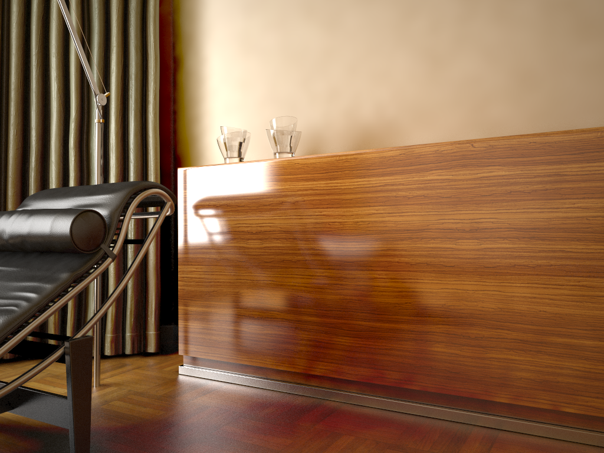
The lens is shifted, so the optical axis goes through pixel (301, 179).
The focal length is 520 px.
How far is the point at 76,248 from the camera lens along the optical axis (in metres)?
1.49

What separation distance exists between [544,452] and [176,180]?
7.05ft

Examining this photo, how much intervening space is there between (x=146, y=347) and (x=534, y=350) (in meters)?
1.82

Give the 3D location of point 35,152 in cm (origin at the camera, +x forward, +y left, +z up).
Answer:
(260, 133, 14)

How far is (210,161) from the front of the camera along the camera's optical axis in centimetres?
279

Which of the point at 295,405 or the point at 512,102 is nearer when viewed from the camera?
the point at 295,405

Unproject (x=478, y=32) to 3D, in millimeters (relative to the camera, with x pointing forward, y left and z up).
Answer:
(2115, -715, 596)

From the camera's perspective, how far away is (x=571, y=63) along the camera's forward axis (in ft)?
6.34

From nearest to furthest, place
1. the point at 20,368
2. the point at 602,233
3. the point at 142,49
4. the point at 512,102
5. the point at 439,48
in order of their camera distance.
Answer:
the point at 602,233, the point at 512,102, the point at 439,48, the point at 20,368, the point at 142,49

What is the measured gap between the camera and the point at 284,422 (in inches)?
66.6

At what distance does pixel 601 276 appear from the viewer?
1.47 m

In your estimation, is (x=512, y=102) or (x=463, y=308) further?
(x=512, y=102)

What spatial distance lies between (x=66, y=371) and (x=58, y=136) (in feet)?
5.04

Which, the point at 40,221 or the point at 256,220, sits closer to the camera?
the point at 40,221

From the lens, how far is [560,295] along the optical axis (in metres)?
1.52

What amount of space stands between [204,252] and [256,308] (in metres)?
0.34

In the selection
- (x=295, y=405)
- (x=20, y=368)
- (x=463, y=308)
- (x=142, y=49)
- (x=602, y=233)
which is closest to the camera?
(x=602, y=233)

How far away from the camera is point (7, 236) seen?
1.62m

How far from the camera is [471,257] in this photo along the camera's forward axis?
165 centimetres

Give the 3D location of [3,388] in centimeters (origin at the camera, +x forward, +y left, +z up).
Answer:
(128, 73, -51)

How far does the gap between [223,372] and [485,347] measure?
107cm

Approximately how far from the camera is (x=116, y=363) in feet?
8.06

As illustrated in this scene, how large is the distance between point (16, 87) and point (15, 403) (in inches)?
63.7
